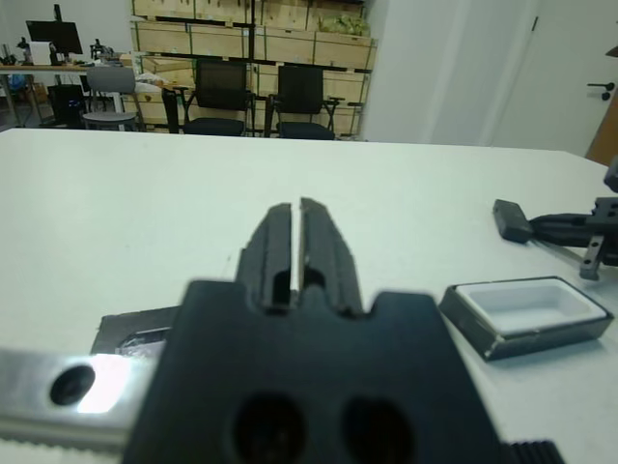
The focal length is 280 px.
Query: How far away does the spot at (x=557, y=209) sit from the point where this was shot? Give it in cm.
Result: 40.0 centimeters
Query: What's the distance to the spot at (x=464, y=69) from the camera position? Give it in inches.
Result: 88.6 inches
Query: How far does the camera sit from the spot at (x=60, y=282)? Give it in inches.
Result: 8.1 inches
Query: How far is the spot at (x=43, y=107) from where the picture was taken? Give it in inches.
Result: 126.3 inches
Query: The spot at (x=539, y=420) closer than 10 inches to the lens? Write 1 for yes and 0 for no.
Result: 1
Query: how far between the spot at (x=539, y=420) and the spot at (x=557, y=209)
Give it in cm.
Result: 38.1 centimeters
